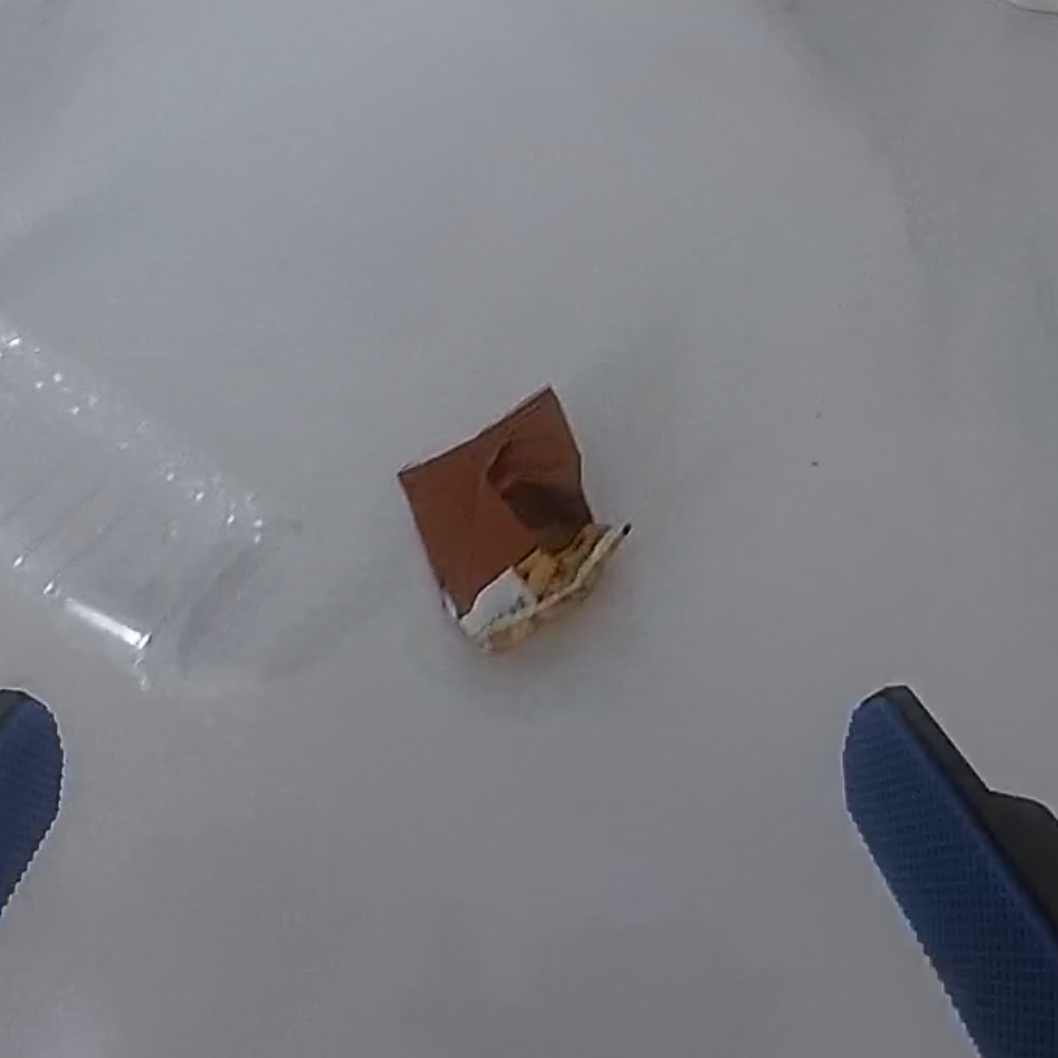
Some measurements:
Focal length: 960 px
Question: Wider than 90mm? I mean the small torn brown wrapper @ (x=516, y=539). (yes/no)
Answer: No

Question: What is the distance between the camera and the small torn brown wrapper @ (x=516, y=539) (mm)? A rough figure will do.
Answer: 236

